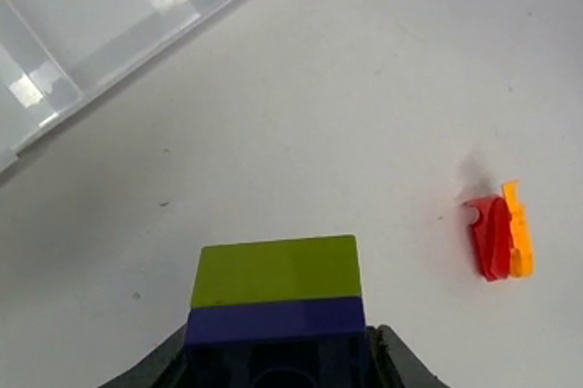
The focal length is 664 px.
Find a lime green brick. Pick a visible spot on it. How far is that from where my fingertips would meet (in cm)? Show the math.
Where the fingertips would meet: pixel (290, 334), depth ≈ 14.9 cm
Lime green brick: pixel (277, 270), depth ≈ 12.7 cm
Forward = object depth - fingertip depth = 12.7 - 14.9 = -2.2 cm
Right of the fingertips ≈ -0.2 cm
Down from the fingertips ≈ -1.5 cm
Total distance = √(forward² + right² + down²) = √((-2.2)² + (-0.2)² + (-1.5)²) = 2.7 cm
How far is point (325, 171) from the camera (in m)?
0.34
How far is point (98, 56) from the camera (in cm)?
27.1
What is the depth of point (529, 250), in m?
0.39
